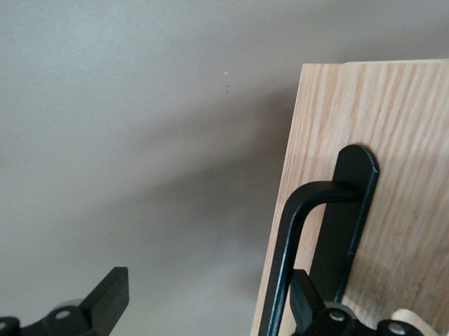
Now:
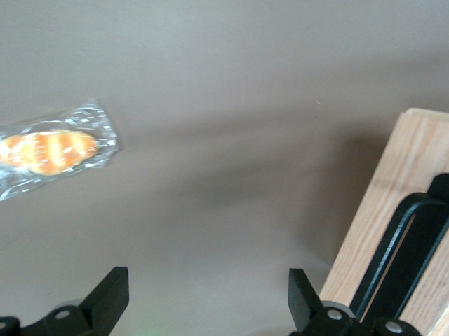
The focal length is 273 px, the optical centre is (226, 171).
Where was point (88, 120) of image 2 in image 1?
out of view
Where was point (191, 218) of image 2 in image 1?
[105, 239]
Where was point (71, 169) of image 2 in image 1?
out of view
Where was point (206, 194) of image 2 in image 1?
[115, 209]
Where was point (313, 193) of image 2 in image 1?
[249, 186]
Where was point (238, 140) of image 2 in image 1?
[136, 138]
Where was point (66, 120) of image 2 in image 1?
out of view
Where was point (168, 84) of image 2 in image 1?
[22, 81]
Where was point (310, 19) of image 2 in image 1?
out of view
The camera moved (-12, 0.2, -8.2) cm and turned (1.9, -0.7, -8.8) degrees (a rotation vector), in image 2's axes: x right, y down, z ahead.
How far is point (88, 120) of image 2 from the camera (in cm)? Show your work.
Match in image 1: out of view, so can't triangulate
Estimated depth ~ 37.7 cm
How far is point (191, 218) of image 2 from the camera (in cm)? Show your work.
Match in image 1: (105, 239)
Lens distortion: small
With the camera's turn undone = (105, 239) rotated by (-1.9, 0.7, 8.8) degrees = (98, 229)
Parallax in x = 98 - 191 = -93 px
Pixels from centre = 98 - 226 = -128 px
Depth = (focal length * move right - pixels from centre * move ahead) / parallax = (273 * (-12) - (-128) * (-8.2)) / (-93) = (-3276 - 1049.6) / (-93) = -4325.6 / (-93) = 46.5 cm
